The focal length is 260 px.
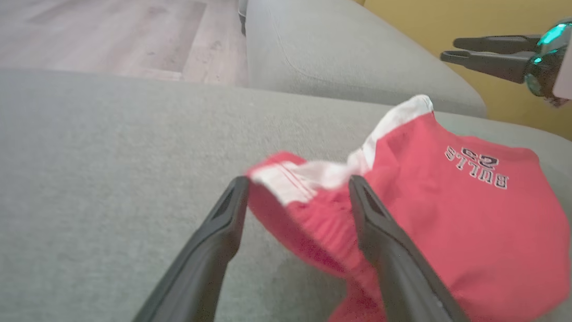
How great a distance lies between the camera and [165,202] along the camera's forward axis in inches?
6.32

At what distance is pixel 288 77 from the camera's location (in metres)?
0.504

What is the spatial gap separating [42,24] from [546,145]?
5.886 feet

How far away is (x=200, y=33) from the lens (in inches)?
55.97

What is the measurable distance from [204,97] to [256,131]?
8.0 centimetres

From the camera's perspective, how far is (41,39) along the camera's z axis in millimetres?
1032

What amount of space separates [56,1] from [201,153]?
6.112 ft

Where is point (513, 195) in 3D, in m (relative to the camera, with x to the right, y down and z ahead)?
(0.188, 0.029, 0.197)

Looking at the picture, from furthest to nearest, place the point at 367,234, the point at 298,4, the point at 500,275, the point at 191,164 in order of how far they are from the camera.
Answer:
the point at 298,4
the point at 191,164
the point at 500,275
the point at 367,234

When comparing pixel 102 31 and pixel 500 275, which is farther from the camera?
pixel 102 31

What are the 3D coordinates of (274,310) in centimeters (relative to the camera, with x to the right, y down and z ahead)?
(-0.6, 7.5, 12.7)

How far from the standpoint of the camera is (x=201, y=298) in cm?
6.3

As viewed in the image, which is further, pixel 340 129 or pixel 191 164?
pixel 340 129

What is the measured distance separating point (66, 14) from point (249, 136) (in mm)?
1640

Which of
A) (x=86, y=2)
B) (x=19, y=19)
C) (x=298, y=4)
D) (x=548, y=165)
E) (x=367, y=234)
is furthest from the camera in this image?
(x=86, y=2)

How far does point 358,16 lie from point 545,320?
3.127 feet

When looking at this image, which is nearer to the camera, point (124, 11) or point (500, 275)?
point (500, 275)

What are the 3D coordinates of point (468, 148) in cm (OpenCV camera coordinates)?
(19.2, -1.4, 25.7)

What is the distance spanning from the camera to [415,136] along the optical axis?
24.4 cm

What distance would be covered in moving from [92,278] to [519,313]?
21.1 centimetres

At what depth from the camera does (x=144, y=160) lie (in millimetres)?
184

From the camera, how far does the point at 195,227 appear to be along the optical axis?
152 millimetres

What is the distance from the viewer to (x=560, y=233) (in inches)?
6.18
